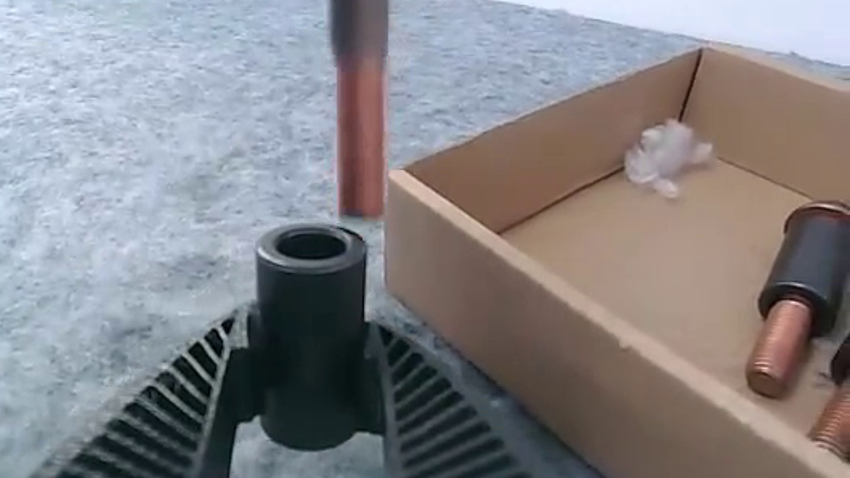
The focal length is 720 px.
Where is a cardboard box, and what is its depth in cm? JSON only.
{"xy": [590, 318], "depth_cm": 13.6}
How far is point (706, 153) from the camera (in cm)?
25.4
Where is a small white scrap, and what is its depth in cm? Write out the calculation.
Position in the image: (669, 149)
Opposite edges: (642, 136), (682, 173)
Size in the image = sqrt((682 - 642)^2 + (173 - 136)^2) = 54 px
True size: about 1.9 cm
Depth = focal length * true size / size in the image = 720 * 1.9 / 54 = 25.3 cm
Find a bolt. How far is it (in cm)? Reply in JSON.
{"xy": [802, 295], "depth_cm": 18.5}
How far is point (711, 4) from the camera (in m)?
0.396
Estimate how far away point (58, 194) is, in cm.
24.6
